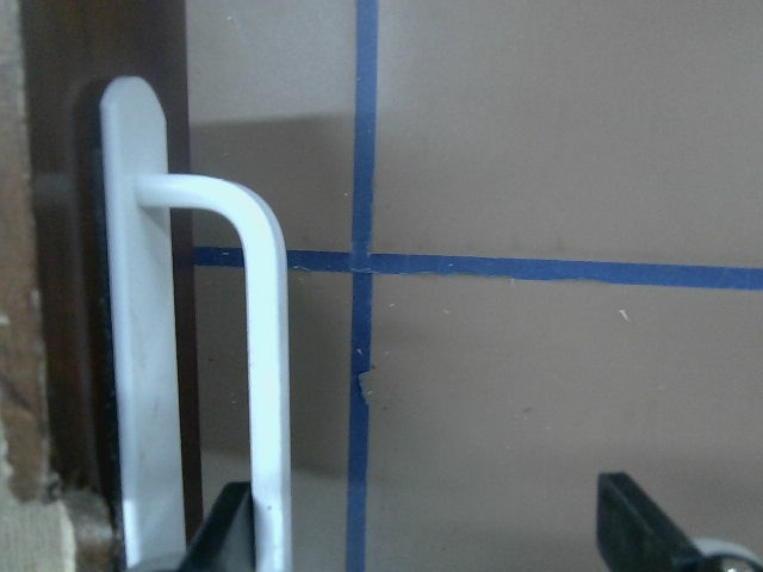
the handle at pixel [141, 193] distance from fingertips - 110 millimeters
